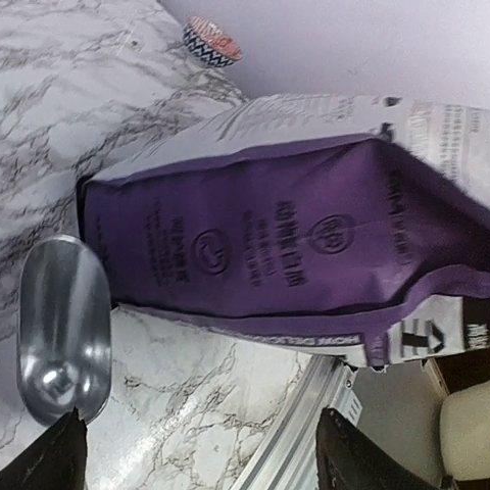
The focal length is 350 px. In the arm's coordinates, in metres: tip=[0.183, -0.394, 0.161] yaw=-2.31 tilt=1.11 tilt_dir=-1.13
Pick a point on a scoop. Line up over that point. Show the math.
Scoop: pixel (64, 332)
Spot straight below the gripper: (63, 428)
Error right in the image ≈ -0.016 m
Error up in the image ≈ 0.057 m
Image right, in the arm's axes = (cos(yaw), sin(yaw)) = (cos(-2.31), sin(-2.31)) = (-0.674, -0.739)
Image up, in the arm's axes = (-sin(yaw), cos(yaw)) = (0.739, -0.674)
Move = error right · image right + error up · image up = -0.016 · (-0.674, -0.739) + 0.057 · (0.739, -0.674) = (0.053, -0.027) m
New position = tip + move = (0.183, -0.394) + (0.053, -0.027) = (0.236, -0.421) m
Distance to move = √(0.053² + (-0.027)²) = 0.059 m
Lined up before moving (within 0.02 m)? 0.059 ≥ 0.02, so no
